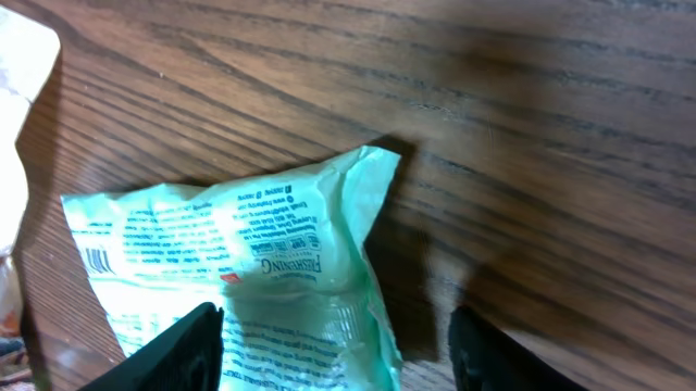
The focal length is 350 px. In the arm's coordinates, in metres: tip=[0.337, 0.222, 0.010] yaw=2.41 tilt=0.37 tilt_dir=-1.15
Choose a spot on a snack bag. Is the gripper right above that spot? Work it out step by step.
Snack bag: at (29, 45)
Where the gripper would land: (343, 322)
Error right in the image ~ -0.131 m
Error up in the image ~ 0.077 m
Image right, in the arm's axes = (cos(yaw), sin(yaw)) = (cos(2.41), sin(2.41)) = (-0.744, 0.668)
Image up, in the arm's axes = (-sin(yaw), cos(yaw)) = (-0.668, -0.744)
Move = error right * image right + error up * image up = -0.131 * (-0.744, 0.668) + 0.077 * (-0.668, -0.744) = (0.046, -0.145) m
Goal = tip + move = (0.337, 0.222) + (0.046, -0.145) = (0.383, 0.077) m
Length of the move = sqrt(0.046**2 + (-0.145)**2) = 0.152 m
Lined up (within 0.02 m)? 0.152 >= 0.02, so no
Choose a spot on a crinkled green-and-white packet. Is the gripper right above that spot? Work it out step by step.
Crinkled green-and-white packet: at (245, 244)
Where the gripper would land: (343, 322)
Error right in the image ~ -0.024 m
Error up in the image ~ 0.022 m
Image right, in the arm's axes = (cos(yaw), sin(yaw)) = (cos(2.41), sin(2.41)) = (-0.744, 0.668)
Image up, in the arm's axes = (-sin(yaw), cos(yaw)) = (-0.668, -0.744)
Move = error right * image right + error up * image up = -0.024 * (-0.744, 0.668) + 0.022 * (-0.668, -0.744) = (0.003, -0.032) m
Goal = tip + move = (0.337, 0.222) + (0.003, -0.032) = (0.340, 0.190) m
Length of the move = sqrt(0.003**2 + (-0.032)**2) = 0.032 m
Lined up (within 0.02 m)? 0.032 >= 0.02, so no
